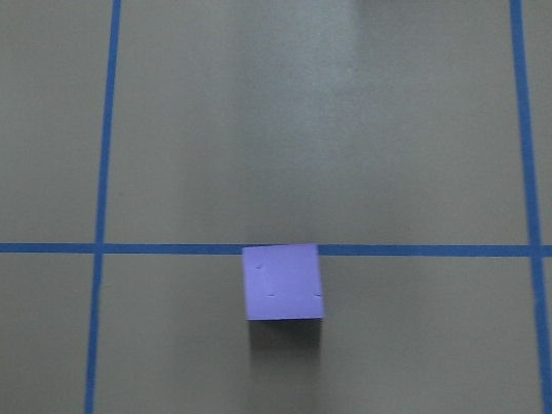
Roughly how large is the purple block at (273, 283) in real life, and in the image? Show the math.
Physical span ≈ 6.1 cm
Endpoints: (245, 285), (320, 280)
Span in the image = sqrt((320 - 245)^2 + (285 - 280)^2) = 75 px
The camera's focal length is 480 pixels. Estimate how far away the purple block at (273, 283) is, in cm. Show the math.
Distance from the camera = focal length * physical span / span in the image = 480 * 6.1 / 75 = 39.0 cm
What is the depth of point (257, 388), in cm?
43.6
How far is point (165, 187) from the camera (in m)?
0.483
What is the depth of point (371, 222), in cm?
44.0
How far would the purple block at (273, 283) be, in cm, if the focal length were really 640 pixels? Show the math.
Distance from the camera = focal length * physical span / span in the image = 640 * 6.1 / 75 = 52.1 cm
